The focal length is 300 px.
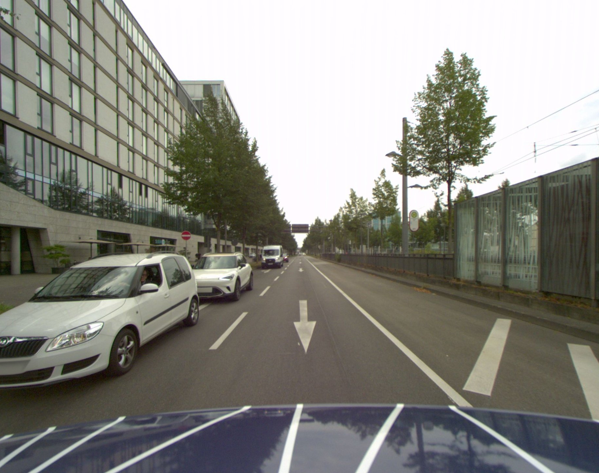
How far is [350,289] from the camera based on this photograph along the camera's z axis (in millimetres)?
12668

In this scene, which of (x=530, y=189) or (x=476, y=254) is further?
(x=476, y=254)

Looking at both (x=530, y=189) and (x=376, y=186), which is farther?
(x=376, y=186)

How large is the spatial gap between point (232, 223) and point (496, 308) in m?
25.0

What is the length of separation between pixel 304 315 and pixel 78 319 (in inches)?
202

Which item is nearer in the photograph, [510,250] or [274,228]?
[510,250]

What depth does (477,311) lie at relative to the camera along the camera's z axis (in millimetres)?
7534

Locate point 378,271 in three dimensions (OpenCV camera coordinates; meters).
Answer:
(5.27, 2.34, 19.70)

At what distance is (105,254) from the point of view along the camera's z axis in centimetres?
2973

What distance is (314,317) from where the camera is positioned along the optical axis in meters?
7.39

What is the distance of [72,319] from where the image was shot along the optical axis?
368 centimetres

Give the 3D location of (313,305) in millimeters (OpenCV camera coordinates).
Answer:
(428, 2152, 9070)

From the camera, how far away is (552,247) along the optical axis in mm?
6357

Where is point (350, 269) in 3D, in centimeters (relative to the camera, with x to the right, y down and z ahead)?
(453, 297, 2617)

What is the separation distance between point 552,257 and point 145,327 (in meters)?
8.05

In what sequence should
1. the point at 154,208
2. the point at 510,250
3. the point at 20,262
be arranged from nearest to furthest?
the point at 510,250, the point at 20,262, the point at 154,208

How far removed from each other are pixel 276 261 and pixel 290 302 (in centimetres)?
2026

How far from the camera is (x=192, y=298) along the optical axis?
21.0ft

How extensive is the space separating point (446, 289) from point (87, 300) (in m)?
10.3

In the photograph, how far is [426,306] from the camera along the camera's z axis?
850 centimetres

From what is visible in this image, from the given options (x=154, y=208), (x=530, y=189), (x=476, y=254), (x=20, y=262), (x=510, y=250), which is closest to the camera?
(x=530, y=189)

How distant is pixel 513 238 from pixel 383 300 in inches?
157

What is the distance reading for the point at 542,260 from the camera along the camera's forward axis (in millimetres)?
6415
